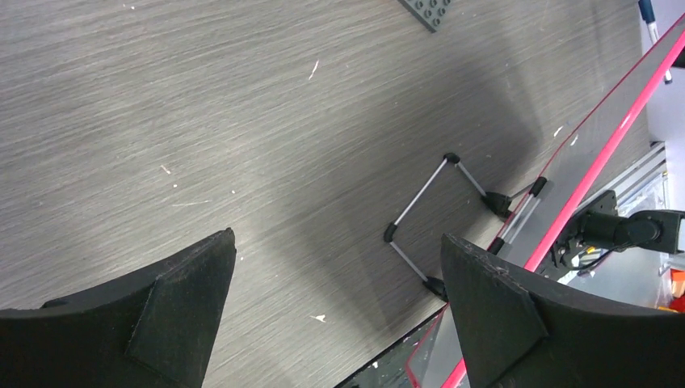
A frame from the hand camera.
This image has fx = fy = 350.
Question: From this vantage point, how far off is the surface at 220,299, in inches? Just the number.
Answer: 5.1

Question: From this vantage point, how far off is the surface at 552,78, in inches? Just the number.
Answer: 22.3

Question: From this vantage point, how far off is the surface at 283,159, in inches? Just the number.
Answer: 15.2

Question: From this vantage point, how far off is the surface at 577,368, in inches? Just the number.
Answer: 2.5

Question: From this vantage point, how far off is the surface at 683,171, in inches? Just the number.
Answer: 29.5

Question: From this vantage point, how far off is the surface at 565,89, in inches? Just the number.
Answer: 23.0

